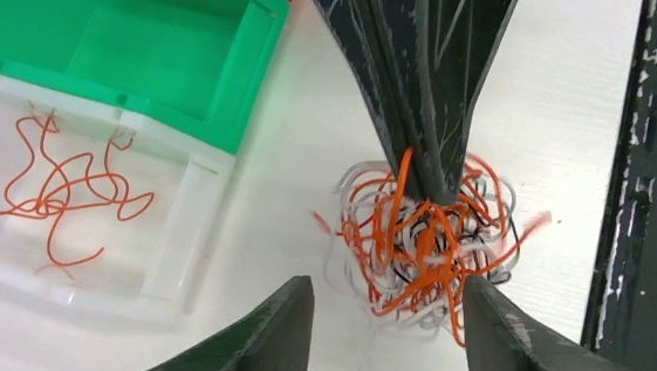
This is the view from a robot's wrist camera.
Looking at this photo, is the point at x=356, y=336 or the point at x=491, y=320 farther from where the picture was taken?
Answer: the point at x=356, y=336
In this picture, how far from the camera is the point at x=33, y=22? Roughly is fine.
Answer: 16 inches
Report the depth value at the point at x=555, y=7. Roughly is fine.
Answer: 15 inches
